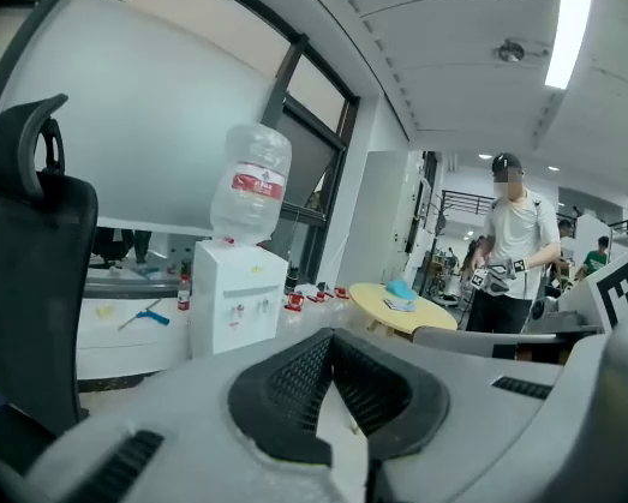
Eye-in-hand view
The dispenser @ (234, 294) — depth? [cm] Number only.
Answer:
63
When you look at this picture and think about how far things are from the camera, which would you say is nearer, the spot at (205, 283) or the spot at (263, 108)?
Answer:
spot at (205, 283)
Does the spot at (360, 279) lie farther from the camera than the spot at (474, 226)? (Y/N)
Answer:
N.
